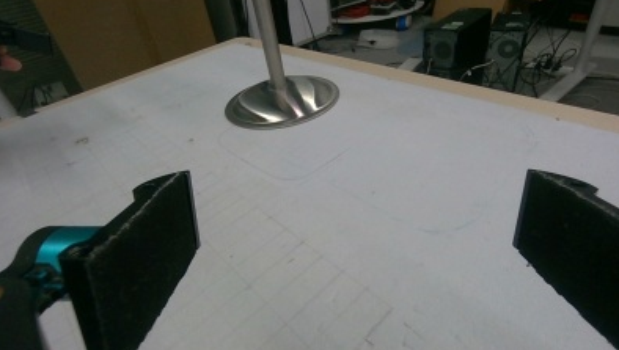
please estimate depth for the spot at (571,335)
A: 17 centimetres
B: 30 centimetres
A: 17 centimetres

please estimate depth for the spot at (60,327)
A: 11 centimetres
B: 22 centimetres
B: 22 centimetres

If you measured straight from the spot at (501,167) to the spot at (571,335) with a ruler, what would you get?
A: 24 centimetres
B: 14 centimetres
B: 14 centimetres

